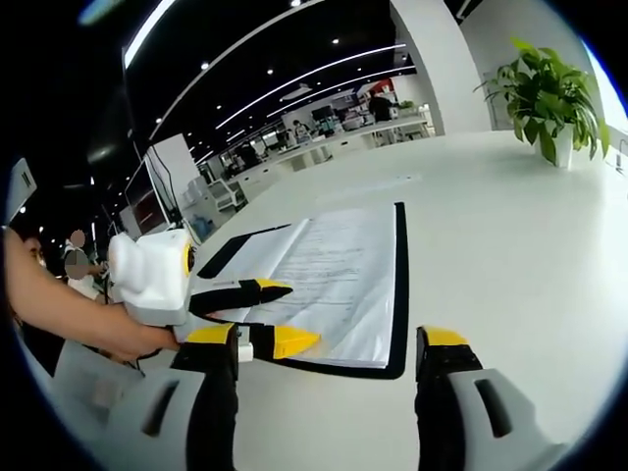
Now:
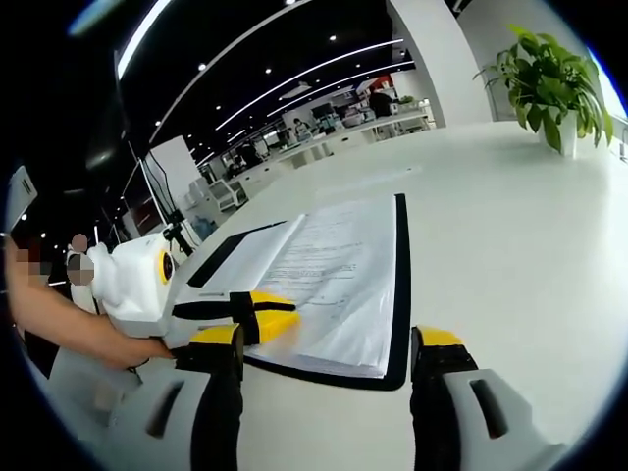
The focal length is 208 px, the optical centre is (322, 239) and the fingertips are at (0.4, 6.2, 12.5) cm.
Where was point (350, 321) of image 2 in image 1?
[356, 320]
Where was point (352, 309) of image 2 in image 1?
[357, 309]
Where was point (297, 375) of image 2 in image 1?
[305, 368]
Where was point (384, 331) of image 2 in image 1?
[387, 328]
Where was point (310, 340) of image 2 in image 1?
[318, 337]
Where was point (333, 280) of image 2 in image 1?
[338, 282]
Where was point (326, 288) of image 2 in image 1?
[332, 289]
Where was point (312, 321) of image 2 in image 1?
[319, 319]
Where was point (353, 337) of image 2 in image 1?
[359, 335]
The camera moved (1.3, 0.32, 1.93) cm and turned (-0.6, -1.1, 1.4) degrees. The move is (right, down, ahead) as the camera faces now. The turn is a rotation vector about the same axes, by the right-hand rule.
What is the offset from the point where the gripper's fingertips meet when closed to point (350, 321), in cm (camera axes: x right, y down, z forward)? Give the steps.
In image 1: (356, 320)
Lens distortion: small
With the camera's turn undone = (356, 320) rotated by (0.6, 1.1, -1.4) degrees = (362, 317)
Parallax in x = 362 - 350 = 12 px
Pixels from centre = 362 - 322 = 40 px
Depth = (focal length * move right - pixels from centre * move ahead) / parallax = (208 * 1.3 - 40 * 1.93) / 12 = (270.4 - 77.2) / 12 = 193.2 / 12 = 16.1 cm
Right of the camera ~ 2.3 cm
Down from the camera ~ 6.7 cm
From the fingertips = (right, down, depth) - fingertips = (2.3, 6.7, 16.1) - (0.4, 6.2, 12.5) = (1.9, 0.5, 3.6) cm
Would the fingertips close on that exact spot? no
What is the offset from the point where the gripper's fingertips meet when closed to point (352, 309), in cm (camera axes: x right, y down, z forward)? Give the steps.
In image 1: (357, 309)
Lens distortion: small
With the camera's turn undone = (357, 309) rotated by (0.6, 1.1, -1.4) degrees = (363, 306)
Parallax in x = 363 - 352 = 11 px
Pixels from centre = 363 - 322 = 41 px
Depth = (focal length * move right - pixels from centre * move ahead) / parallax = (208 * 1.3 - 41 * 1.93) / 11 = (270.4 - 79.13) / 11 = 191.27 / 11 = 17.4 cm
Right of the camera ~ 2.7 cm
Down from the camera ~ 6.1 cm
From the fingertips = (right, down, depth) - fingertips = (2.7, 6.1, 17.4) - (0.4, 6.2, 12.5) = (2.3, -0.1, 4.9) cm
Would the fingertips close on that exact spot? no
